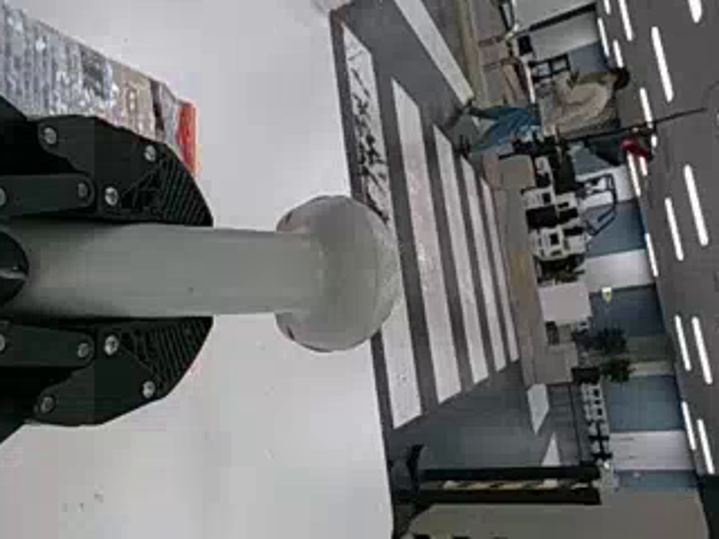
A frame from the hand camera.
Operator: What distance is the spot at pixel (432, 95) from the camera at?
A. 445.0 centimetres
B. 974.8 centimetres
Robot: A
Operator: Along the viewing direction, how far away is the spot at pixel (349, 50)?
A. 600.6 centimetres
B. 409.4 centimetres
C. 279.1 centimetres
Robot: C
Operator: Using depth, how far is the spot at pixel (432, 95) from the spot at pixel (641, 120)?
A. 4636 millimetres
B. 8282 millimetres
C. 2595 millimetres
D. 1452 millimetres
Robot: B
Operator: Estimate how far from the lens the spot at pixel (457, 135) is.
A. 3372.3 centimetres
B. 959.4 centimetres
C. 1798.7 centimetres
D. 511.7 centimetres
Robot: D
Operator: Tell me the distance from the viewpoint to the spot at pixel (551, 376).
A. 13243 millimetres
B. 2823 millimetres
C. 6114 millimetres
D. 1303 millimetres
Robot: C
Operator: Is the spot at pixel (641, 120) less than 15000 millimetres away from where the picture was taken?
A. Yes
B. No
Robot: A
